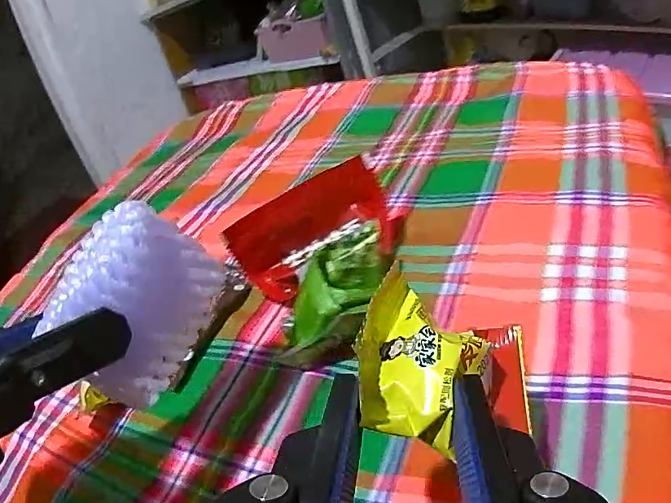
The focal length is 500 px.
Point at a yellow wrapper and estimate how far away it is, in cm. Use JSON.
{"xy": [412, 360], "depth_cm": 12.8}
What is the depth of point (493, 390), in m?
0.14
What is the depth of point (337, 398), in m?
0.11
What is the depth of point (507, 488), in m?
0.08
